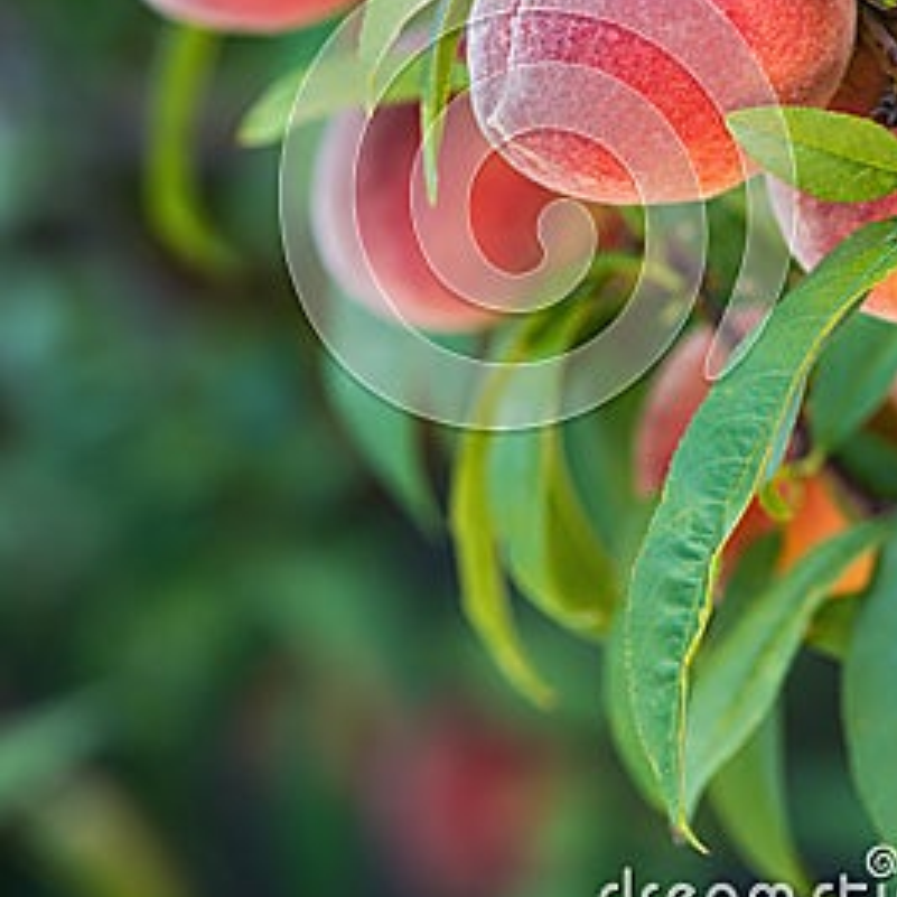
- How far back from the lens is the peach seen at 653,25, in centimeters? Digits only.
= 67.6
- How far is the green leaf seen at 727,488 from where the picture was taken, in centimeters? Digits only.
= 65.5
